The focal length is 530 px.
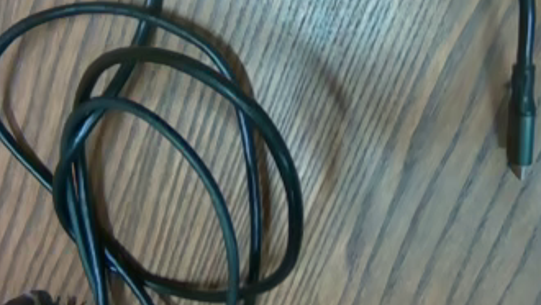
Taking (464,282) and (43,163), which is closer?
(464,282)

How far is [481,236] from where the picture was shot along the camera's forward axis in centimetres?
19.7

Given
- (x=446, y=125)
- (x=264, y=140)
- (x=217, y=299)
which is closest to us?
(x=446, y=125)

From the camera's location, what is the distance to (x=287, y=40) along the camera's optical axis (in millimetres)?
200

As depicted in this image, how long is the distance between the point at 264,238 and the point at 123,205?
65 millimetres

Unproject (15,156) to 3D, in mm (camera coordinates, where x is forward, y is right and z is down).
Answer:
(251, -112, 1)

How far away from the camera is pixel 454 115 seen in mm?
188

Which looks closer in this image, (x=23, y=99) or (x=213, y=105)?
(x=213, y=105)

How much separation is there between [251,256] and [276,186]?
0.106 feet

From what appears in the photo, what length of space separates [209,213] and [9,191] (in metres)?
0.099

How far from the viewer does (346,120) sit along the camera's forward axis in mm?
201

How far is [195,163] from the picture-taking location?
0.675 feet

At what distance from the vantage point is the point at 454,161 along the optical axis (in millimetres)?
192

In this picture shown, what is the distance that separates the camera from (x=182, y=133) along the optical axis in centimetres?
22.5

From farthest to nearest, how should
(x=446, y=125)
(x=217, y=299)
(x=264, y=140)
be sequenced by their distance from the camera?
(x=217, y=299) > (x=264, y=140) > (x=446, y=125)

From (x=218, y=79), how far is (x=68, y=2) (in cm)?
7.9

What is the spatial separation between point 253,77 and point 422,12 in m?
0.069

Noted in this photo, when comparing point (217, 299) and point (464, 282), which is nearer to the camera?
point (464, 282)

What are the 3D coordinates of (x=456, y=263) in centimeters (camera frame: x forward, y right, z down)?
(20.3, 7.3, 4.3)

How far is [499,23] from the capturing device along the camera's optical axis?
17.4 cm

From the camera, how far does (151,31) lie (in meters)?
0.216

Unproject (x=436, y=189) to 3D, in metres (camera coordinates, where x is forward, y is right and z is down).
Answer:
(0.197, 0.063, 0.014)
